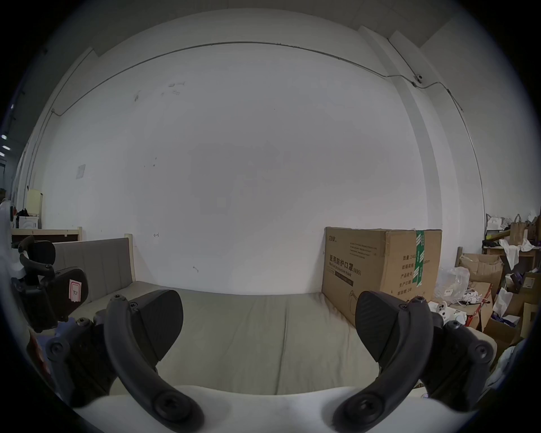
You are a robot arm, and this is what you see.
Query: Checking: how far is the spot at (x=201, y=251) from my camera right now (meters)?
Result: 1.025 m.
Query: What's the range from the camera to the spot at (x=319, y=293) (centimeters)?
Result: 106.2 cm.
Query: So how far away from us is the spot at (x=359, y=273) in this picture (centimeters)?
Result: 66.9 cm.
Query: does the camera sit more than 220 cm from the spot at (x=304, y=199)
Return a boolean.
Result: False
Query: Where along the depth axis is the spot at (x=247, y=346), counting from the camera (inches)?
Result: 19.7 in.
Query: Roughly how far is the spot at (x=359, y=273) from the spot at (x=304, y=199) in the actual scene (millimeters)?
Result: 620 mm.
